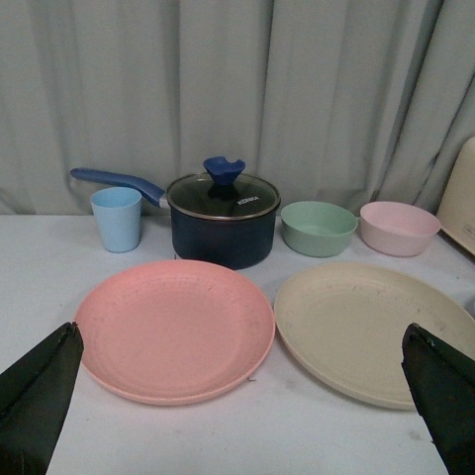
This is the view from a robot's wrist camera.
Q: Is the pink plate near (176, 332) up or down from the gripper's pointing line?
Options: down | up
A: down
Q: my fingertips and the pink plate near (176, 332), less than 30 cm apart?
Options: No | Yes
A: No
